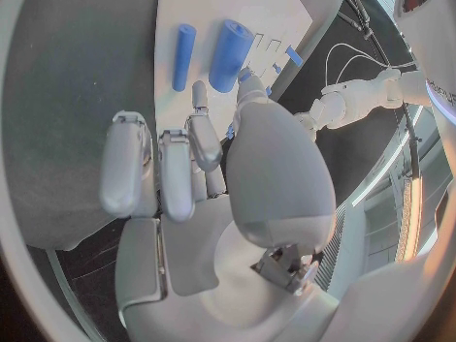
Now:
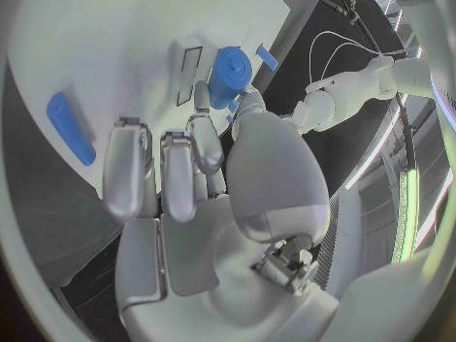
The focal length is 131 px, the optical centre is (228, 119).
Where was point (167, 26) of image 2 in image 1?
[247, 14]
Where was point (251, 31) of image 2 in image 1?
[285, 32]
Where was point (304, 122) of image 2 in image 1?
[318, 118]
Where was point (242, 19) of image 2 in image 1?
[281, 22]
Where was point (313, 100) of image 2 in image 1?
[328, 99]
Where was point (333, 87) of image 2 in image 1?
[345, 91]
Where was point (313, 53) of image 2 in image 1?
[330, 62]
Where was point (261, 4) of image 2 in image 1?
[294, 13]
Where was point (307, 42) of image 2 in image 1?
[324, 51]
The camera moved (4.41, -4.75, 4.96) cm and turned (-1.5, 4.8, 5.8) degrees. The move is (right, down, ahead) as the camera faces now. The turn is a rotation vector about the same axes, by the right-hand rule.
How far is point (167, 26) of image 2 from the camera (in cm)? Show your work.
In image 1: (247, 14)
Lens distortion: too large to triangulate
Depth by eye: about 7.8 cm
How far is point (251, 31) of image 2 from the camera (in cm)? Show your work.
In image 1: (285, 32)
Lens distortion: too large to triangulate
Depth by eye: about 17.5 cm
